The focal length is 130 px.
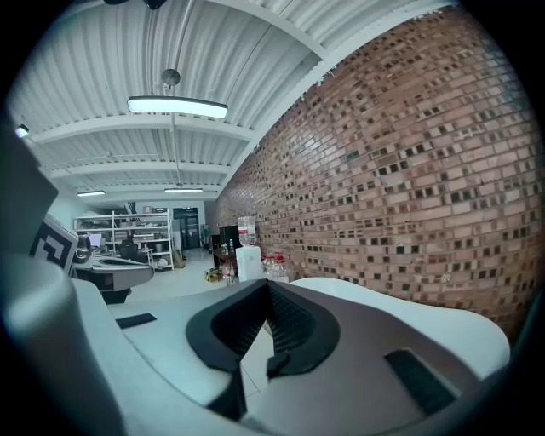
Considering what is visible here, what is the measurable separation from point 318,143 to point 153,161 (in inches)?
143.17

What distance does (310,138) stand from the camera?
3.631ft

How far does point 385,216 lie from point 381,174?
0.892 ft

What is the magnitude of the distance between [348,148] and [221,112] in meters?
1.465

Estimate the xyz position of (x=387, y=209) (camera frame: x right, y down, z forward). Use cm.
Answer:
(73.3, -2.3, 63.4)

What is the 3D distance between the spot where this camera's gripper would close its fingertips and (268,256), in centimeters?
147.3

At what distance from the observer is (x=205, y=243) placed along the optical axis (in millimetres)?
6174

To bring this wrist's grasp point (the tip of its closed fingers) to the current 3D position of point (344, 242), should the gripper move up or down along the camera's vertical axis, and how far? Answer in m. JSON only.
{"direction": "down", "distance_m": 0.167}

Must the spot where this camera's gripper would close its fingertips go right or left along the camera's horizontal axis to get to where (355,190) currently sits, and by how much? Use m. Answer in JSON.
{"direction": "right", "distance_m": 0.619}

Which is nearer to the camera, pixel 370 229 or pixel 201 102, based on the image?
pixel 370 229

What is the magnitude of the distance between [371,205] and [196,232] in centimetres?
700.8

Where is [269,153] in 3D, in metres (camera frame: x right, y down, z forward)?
(0.001, -0.837, 1.704)

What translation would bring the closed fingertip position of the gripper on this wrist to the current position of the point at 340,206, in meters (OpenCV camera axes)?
(0.553, -0.109, 0.817)

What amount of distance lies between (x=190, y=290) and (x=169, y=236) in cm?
231.8

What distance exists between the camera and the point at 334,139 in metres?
0.905

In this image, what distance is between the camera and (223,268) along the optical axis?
8.491ft

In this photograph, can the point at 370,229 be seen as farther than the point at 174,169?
No

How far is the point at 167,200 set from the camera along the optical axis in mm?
4343

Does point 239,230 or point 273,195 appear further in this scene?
point 239,230

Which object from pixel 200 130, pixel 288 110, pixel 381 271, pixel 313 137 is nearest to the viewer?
pixel 381 271

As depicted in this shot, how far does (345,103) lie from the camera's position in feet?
2.491

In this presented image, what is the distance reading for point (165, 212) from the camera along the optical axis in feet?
11.838

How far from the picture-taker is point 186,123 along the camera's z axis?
5.124 feet

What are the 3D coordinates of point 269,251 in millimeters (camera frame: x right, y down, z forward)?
(0, 546, 1813)

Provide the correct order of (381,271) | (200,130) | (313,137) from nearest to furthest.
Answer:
(381,271) < (313,137) < (200,130)

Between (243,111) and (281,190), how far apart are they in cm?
148.4

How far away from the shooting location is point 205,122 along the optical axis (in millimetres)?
1730
